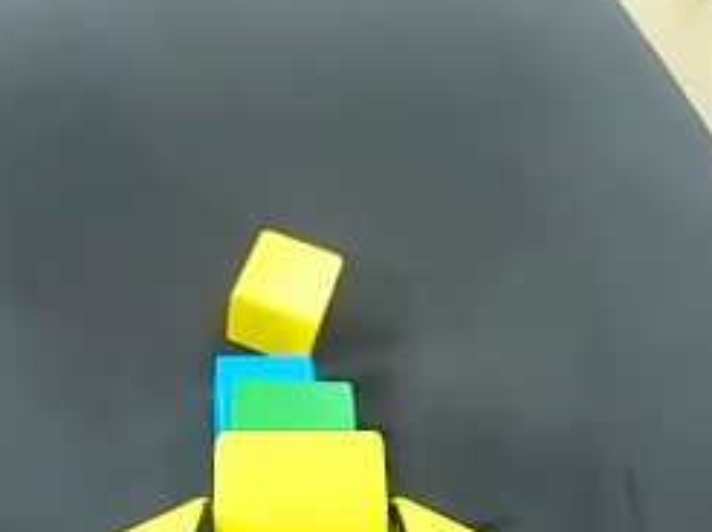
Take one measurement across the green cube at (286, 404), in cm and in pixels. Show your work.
Real size ≈ 2.9 cm
Endpoints: (232, 404), (351, 404)
Apparent size = 351 − 232 = 119 px
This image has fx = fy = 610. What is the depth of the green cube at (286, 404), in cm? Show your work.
Distance from the camera = focal length × real size ÷ apparent size = 610 × 2.9 ÷ 119 = 14.9 cm
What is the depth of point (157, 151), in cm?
26.2
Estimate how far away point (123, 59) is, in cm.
29.4
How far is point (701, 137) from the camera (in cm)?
37.5
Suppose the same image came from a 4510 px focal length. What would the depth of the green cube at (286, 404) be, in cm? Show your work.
Distance from the camera = focal length × real size ÷ apparent size = 4510 × 2.9 ÷ 119 = 109.9 cm
